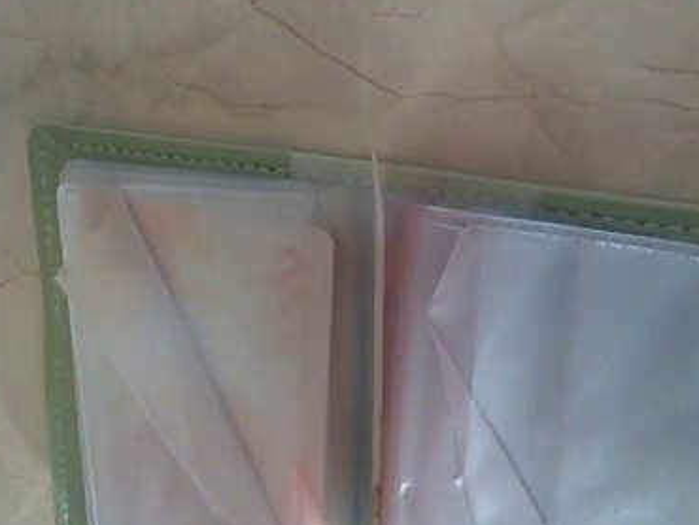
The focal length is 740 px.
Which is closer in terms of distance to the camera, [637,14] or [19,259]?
[637,14]

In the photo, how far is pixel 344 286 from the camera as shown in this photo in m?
0.129

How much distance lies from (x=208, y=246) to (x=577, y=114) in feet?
0.220

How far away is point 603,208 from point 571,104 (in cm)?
1.6

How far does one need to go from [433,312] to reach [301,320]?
0.024 metres

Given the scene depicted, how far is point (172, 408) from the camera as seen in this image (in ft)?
0.482

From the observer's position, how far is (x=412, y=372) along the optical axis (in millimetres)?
123

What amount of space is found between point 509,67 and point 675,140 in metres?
0.026

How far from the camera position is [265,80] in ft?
0.428

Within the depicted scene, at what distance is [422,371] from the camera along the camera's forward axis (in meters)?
0.122

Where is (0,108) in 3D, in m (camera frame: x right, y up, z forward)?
(-0.073, 0.032, 0.158)

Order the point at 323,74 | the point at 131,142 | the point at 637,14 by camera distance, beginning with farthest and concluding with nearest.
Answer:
the point at 131,142 > the point at 323,74 > the point at 637,14

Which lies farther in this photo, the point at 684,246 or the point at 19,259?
the point at 19,259

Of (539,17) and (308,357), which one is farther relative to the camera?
(308,357)

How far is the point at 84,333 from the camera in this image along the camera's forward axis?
0.154m

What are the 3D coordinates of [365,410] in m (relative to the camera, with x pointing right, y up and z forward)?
(0.003, -0.027, 0.131)

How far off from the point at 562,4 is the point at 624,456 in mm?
68

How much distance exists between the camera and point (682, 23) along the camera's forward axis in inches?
4.01

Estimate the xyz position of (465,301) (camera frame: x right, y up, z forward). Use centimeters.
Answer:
(1.9, -0.6, 11.8)

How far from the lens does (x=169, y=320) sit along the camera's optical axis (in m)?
0.142

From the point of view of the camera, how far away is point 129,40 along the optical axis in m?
0.141

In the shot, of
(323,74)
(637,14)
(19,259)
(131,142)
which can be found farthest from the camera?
(19,259)

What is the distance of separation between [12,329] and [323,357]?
85mm
